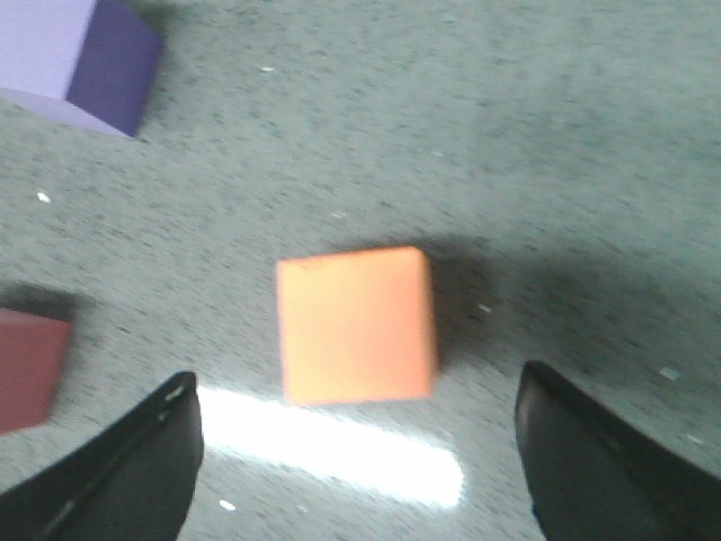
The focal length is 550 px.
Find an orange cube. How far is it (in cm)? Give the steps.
Position in the image: (356, 309)
Edges: (351, 253), (363, 400)
Apparent span = √((363 − 351)² + (400 − 253)²) = 147 px
Physical span ≈ 6.0 cm
Distance = focal length × physical span ÷ apparent span = 550 × 6.0 ÷ 147 = 22.4 cm
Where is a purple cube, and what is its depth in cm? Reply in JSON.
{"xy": [79, 59], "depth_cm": 26.6}
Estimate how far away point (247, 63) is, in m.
0.31
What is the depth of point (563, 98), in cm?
28.1
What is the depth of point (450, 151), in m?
0.29
